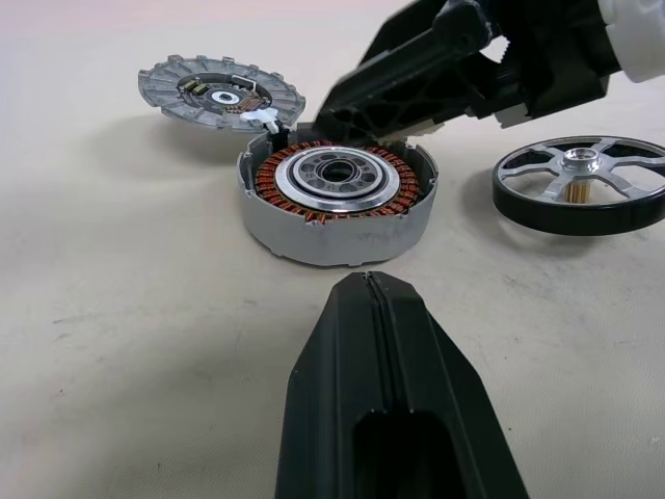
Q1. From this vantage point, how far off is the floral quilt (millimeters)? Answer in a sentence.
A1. No floral quilt in view, so I can't say.

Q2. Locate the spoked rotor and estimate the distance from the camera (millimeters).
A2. (x=583, y=181), 198 millimetres

